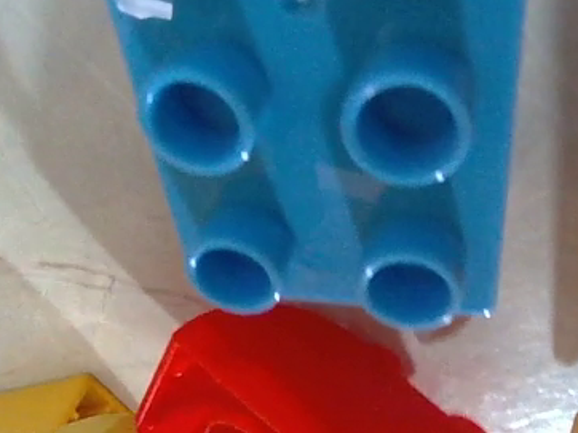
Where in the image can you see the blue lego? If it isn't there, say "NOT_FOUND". (320, 63)
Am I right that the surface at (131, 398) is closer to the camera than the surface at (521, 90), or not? nope
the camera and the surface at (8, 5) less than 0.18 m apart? yep
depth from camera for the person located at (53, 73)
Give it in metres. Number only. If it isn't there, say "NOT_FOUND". NOT_FOUND
